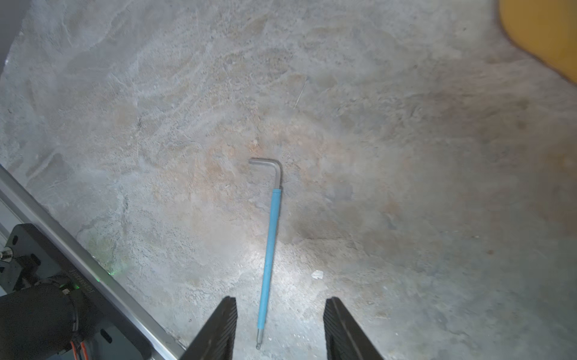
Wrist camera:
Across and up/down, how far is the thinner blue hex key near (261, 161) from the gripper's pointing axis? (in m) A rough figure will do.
You'd move 0.02 meters left and 0.03 meters up.
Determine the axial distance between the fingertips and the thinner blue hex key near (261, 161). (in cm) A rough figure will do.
10 centimeters more.
